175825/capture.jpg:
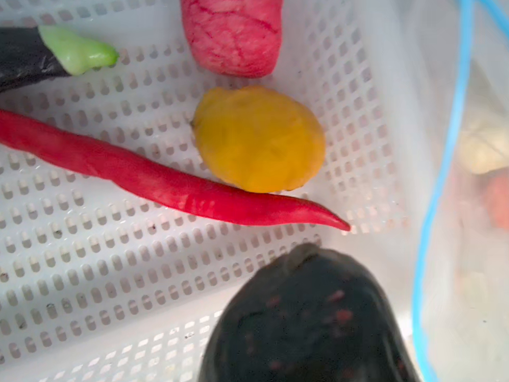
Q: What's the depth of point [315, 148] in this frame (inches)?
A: 9.1
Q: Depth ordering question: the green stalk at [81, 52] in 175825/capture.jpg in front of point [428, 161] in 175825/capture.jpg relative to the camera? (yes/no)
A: No.
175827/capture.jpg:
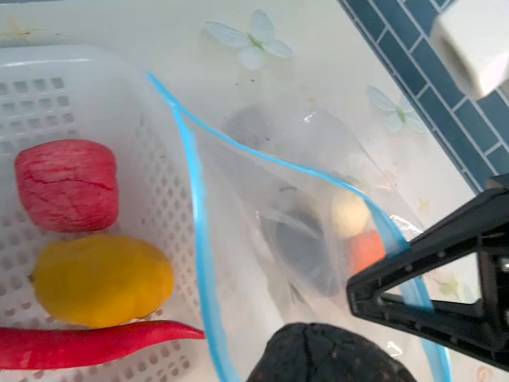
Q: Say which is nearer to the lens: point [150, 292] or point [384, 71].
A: point [150, 292]
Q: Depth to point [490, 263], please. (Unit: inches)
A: 4.7
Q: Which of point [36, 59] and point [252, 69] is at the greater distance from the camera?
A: point [252, 69]
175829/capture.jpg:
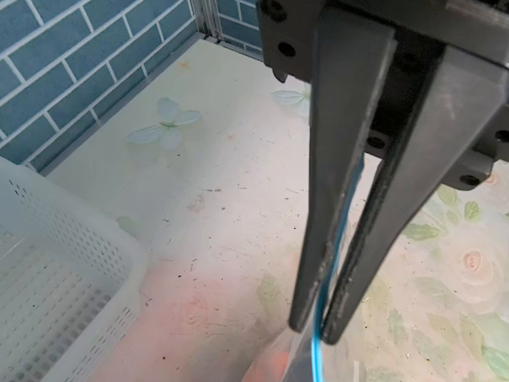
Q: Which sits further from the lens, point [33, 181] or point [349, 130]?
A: point [33, 181]
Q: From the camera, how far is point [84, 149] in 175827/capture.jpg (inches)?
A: 11.5
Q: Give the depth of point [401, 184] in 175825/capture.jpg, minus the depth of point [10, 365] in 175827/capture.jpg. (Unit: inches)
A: -3.2
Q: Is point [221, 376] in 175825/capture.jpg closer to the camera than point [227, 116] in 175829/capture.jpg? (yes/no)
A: Yes.
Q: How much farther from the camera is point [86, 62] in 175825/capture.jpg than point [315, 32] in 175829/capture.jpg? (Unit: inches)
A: 6.5
